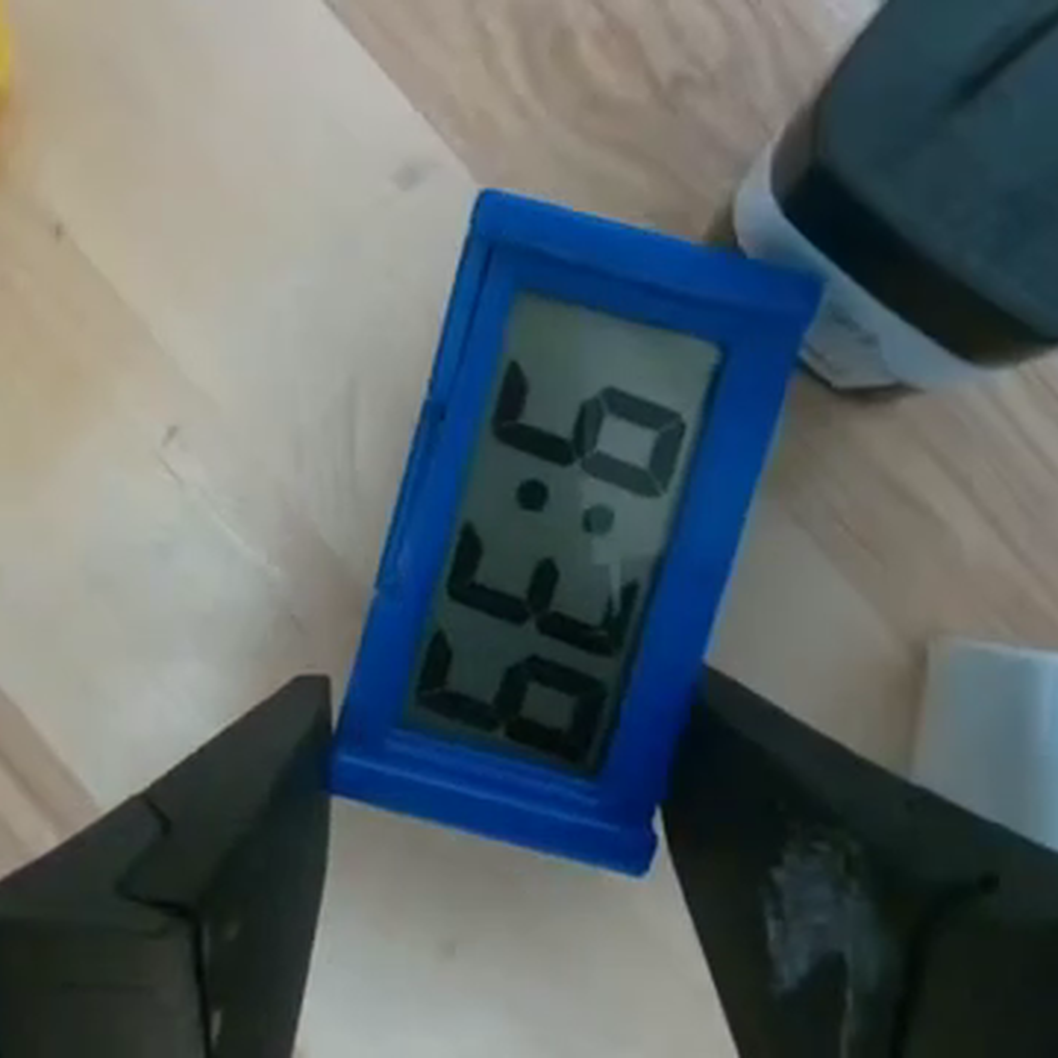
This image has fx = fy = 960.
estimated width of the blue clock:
34 millimetres
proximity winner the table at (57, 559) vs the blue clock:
the blue clock
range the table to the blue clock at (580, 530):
67 millimetres
